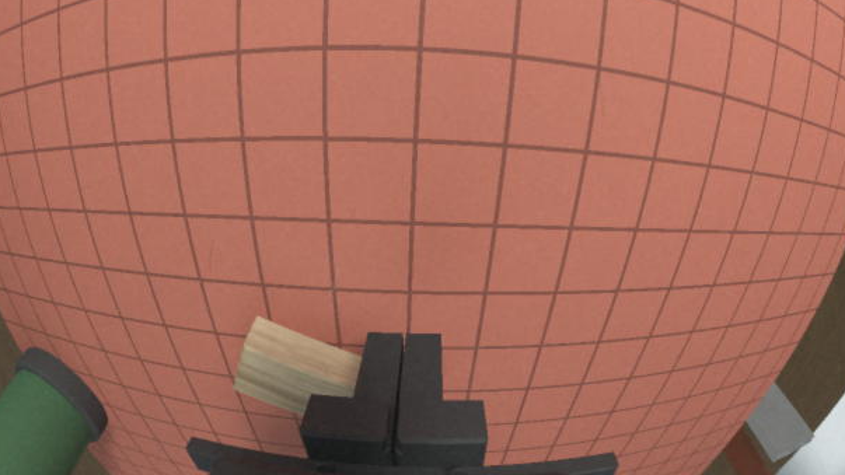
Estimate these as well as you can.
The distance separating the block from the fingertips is 0.050 meters.
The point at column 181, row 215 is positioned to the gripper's left.
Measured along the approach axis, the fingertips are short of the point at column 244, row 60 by 0.014 meters.
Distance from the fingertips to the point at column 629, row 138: 0.120 meters.
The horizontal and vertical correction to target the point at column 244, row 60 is 0.055 meters to the left and 0.109 meters up.
